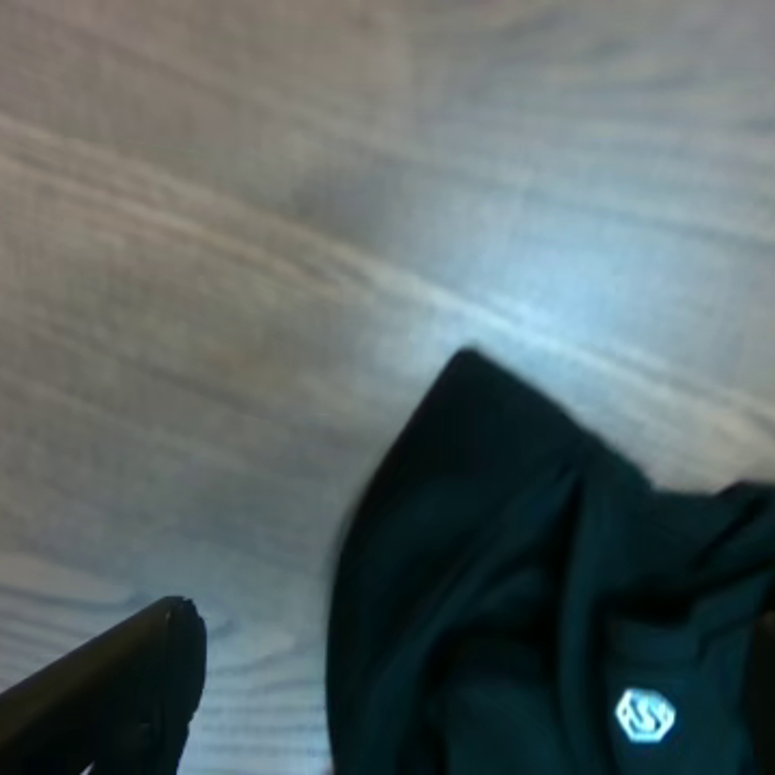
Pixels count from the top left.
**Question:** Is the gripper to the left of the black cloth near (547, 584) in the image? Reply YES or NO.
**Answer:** YES

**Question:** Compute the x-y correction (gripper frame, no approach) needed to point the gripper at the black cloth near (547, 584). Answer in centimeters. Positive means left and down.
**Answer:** (-2.8, 12.2)

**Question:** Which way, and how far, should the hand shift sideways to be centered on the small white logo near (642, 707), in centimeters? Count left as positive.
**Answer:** -5.9

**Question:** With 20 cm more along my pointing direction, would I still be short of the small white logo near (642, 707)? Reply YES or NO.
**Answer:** NO

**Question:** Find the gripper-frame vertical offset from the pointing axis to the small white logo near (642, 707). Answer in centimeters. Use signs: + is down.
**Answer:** 13.9

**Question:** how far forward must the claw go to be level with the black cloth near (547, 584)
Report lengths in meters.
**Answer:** 0.148

